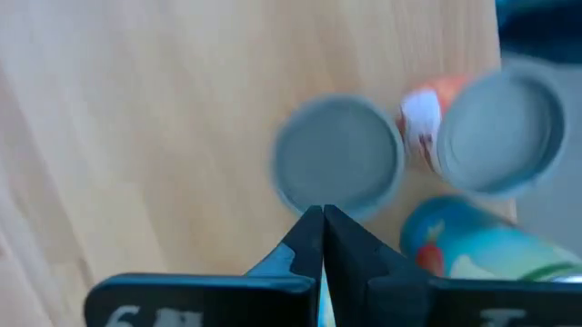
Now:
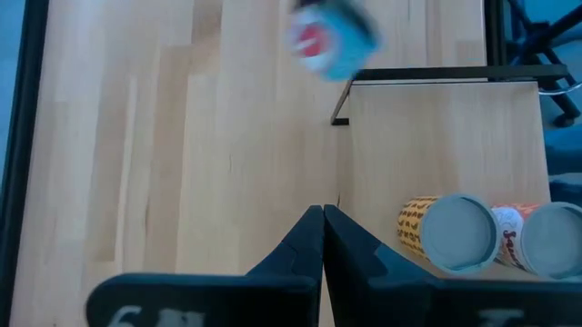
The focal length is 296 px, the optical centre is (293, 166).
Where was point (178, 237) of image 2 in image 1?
[65, 209]
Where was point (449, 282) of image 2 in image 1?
on the gripper
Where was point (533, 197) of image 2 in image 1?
[474, 62]
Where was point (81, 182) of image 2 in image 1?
out of view
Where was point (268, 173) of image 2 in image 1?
[143, 105]
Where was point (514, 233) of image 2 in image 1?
[430, 138]
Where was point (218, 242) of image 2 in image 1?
[114, 203]
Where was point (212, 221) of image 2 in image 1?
[96, 181]
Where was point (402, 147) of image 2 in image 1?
[257, 28]
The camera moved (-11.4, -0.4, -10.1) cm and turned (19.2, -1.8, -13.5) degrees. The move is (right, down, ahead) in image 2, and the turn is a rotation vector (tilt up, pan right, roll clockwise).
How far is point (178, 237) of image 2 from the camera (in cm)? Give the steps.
Match in image 1: (65, 209)
Lens distortion: small
Corrected for the turn = (65, 209) rotated by (-19.2, 1.8, 13.5) degrees = (47, 256)
Parallax in x = 47 - 178 = -131 px
Pixels from centre = 47 - 293 = -246 px
Depth = (focal length · move right - pixels from centre · move ahead) / parallax = (296 · (-11.4) - (-246) · (-10.1)) / (-131) = (-3374.4 - 2484.6) / (-131) = -5859 / (-131) = 44.7 cm
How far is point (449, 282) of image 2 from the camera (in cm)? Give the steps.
Match in image 1: it moves with the camera, so can't triangulate
Depth by eye ≈ 3.5 cm
